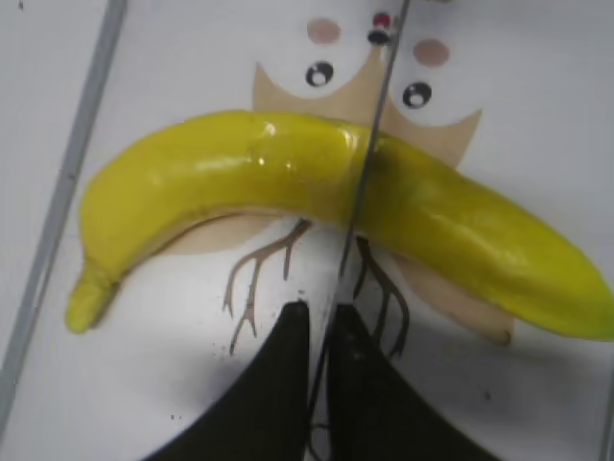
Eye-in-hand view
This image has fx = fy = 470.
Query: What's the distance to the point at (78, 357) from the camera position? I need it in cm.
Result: Close to 17 centimetres.
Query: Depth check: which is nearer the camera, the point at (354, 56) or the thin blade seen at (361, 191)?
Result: The thin blade seen at (361, 191), by the look of it.
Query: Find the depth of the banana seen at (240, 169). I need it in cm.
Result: 14 centimetres or so.
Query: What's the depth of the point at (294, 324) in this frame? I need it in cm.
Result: The point at (294, 324) sits about 11 centimetres away.
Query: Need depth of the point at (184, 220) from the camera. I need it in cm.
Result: The camera is 15 centimetres from the point at (184, 220).
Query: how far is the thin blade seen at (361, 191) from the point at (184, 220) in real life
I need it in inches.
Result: Straight line: 2 inches.
